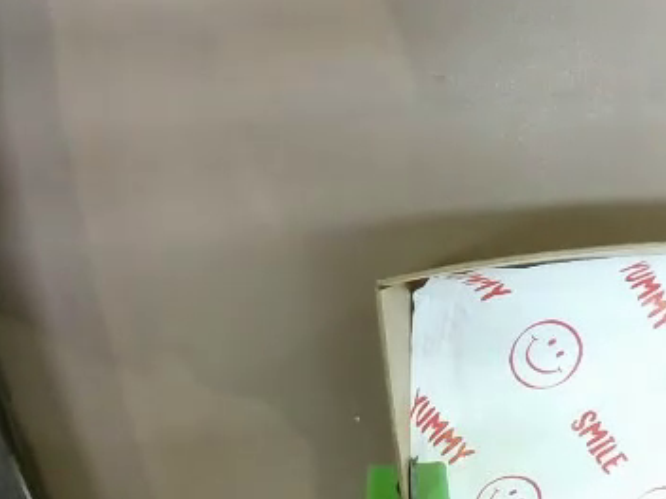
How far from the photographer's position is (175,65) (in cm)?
14.5

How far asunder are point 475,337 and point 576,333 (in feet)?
0.080

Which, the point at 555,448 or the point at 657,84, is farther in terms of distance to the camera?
the point at 555,448

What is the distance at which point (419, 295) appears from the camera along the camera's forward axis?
15.3 cm

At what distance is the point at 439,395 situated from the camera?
0.161 meters

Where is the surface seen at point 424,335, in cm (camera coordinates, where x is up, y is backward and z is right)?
(-2.0, -15.6, 2.1)

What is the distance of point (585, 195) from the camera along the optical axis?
0.489 feet

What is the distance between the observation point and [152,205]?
153 mm

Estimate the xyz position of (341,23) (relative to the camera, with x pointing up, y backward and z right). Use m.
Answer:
(0.048, -0.141, 0.001)

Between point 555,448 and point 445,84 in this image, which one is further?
point 555,448

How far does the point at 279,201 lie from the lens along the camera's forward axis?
152 mm

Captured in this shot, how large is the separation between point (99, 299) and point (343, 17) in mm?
86

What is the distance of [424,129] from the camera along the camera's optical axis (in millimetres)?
146

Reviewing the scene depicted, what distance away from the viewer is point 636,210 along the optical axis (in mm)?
150

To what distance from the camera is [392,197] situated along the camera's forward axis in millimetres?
151

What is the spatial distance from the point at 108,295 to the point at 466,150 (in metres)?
0.090

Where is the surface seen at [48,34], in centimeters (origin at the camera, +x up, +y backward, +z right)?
(4.9, -14.3, -6.6)

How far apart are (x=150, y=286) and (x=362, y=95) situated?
6.6 centimetres

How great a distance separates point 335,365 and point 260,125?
59 mm

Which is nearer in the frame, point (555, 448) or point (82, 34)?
point (82, 34)

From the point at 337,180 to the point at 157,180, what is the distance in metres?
0.041
